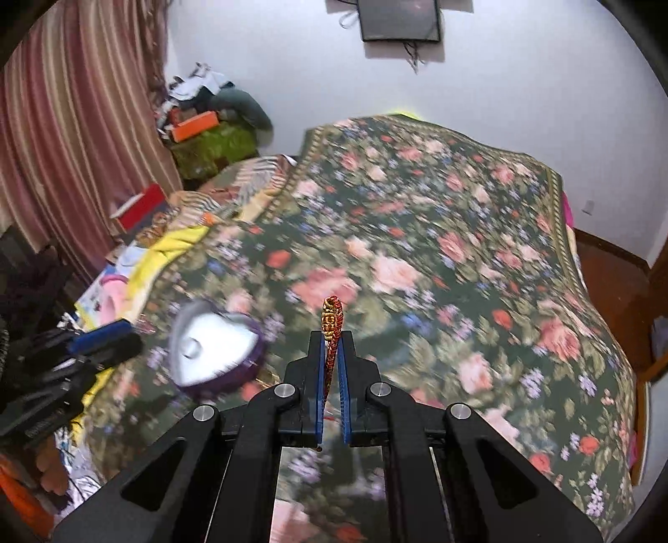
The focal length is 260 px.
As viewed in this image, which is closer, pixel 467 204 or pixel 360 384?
pixel 360 384

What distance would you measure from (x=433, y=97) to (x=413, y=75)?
0.524 ft

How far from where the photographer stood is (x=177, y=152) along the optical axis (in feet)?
4.46

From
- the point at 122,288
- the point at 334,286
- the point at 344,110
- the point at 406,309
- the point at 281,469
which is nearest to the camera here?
the point at 281,469

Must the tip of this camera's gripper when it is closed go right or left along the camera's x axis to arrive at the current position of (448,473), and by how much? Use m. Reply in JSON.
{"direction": "right", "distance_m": 0.034}

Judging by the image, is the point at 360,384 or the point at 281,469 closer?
the point at 360,384

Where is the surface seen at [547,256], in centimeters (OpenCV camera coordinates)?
(47.5, -4.3, 40.1)

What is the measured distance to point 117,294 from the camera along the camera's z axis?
51.4cm

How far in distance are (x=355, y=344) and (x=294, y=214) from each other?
358 millimetres

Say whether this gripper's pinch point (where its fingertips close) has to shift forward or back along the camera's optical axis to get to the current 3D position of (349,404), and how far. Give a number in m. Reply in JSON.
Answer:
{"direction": "back", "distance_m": 0.055}

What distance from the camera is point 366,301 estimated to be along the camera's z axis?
0.25 m

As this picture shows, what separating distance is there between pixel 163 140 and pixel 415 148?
1592 millimetres

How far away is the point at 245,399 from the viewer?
214 mm

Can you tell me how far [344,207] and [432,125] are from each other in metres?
0.43

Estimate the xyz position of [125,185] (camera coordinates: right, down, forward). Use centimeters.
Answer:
(-135.5, -61.5, 127.6)

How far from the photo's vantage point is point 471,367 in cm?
18.9

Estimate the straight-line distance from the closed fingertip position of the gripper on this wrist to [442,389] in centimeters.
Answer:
13.1

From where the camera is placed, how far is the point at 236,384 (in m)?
0.22

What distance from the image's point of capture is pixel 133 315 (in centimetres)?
33.8

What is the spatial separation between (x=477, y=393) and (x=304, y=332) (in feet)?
0.56

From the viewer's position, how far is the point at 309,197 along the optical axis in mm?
530

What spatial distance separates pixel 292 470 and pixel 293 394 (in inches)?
5.93

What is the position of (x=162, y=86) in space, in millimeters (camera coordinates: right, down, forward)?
(-1268, -1469, 1283)

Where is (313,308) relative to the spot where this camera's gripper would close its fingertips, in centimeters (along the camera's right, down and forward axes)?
(-1.3, -0.5, 11.9)

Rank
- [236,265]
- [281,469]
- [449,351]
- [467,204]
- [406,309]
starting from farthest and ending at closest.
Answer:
[467,204]
[236,265]
[406,309]
[449,351]
[281,469]

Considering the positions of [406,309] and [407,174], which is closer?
[406,309]

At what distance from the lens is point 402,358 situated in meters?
0.21
